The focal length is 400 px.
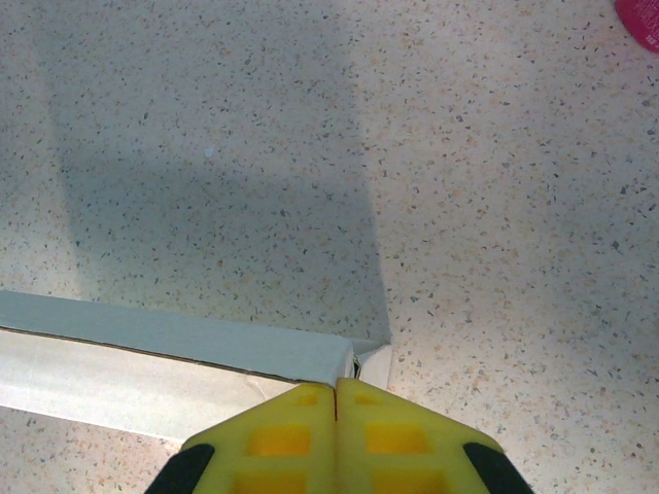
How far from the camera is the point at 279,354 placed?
0.107 metres

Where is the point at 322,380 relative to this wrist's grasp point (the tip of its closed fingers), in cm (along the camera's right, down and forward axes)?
(-0.3, -0.5, 0.0)

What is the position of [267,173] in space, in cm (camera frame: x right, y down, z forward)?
(-4.2, -5.1, 26.7)

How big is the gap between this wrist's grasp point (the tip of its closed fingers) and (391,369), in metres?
0.141

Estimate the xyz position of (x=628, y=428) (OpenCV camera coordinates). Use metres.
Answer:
(0.147, 0.088, 0.198)

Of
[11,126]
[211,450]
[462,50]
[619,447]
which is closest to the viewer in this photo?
[211,450]

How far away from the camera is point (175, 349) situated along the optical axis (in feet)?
0.366

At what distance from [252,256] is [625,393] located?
0.712 ft

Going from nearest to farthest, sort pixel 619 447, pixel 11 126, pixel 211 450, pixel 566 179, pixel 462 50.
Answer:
1. pixel 211 450
2. pixel 619 447
3. pixel 566 179
4. pixel 462 50
5. pixel 11 126

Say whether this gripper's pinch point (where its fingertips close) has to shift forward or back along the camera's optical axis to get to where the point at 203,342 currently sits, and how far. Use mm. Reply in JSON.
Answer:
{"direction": "forward", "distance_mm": 22}

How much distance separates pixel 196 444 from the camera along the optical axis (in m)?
0.064

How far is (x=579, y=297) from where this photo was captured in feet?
0.700

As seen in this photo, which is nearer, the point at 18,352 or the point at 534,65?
the point at 18,352

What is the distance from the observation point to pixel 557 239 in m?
0.221

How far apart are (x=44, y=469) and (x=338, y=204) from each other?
0.257 meters

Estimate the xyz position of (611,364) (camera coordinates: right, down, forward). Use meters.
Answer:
(0.143, 0.058, 0.204)

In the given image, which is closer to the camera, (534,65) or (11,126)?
(534,65)

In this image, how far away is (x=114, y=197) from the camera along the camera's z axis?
0.289 metres

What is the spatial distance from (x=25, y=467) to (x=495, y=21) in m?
0.420

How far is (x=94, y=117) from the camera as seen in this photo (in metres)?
0.308

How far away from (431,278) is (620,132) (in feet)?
0.439

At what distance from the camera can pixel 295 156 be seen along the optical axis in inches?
10.42

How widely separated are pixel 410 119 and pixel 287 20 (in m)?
0.121

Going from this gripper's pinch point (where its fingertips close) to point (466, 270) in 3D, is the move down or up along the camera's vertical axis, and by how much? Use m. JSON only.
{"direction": "up", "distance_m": 0.024}

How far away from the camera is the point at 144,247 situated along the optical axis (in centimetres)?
27.6

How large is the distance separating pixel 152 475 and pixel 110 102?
26.7 cm

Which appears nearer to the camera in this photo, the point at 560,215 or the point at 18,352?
the point at 18,352
